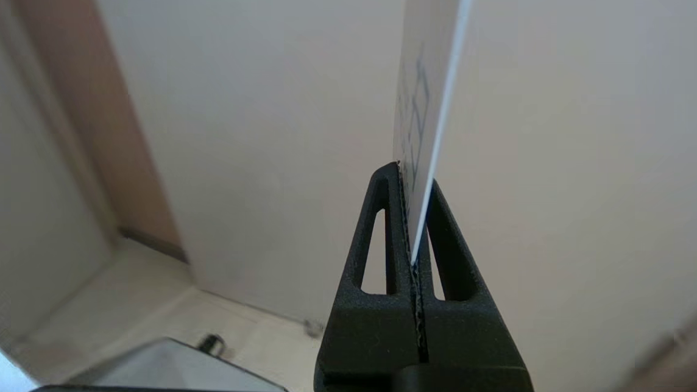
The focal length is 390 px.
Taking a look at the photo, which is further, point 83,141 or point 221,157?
point 83,141

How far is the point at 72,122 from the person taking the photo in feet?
3.003

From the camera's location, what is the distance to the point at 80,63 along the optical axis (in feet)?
2.547

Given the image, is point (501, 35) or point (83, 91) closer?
point (501, 35)

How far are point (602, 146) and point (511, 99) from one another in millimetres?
107

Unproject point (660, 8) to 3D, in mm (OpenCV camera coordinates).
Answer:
(263, -158, 317)

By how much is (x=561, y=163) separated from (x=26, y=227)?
1026 millimetres

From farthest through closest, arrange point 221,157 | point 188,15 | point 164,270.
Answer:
point 164,270
point 221,157
point 188,15

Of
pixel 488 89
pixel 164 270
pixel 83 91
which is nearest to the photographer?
pixel 488 89

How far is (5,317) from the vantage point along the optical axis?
2.824 feet

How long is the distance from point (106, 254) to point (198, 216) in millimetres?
437

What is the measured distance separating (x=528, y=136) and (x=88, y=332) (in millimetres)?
1022

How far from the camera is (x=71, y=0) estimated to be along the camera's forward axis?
2.235 ft

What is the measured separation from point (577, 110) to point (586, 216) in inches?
5.55

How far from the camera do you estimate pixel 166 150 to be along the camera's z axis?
0.715 metres

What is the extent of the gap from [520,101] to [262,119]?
35.0 cm

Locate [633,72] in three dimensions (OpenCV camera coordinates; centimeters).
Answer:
(26.6, -11.5, 35.2)

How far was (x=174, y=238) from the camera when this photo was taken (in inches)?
41.41

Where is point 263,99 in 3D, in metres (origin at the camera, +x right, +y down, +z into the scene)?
(-0.119, -0.135, 0.556)

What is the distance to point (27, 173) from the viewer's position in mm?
827

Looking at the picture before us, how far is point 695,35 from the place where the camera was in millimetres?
318

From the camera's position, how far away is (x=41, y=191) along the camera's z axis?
0.865m
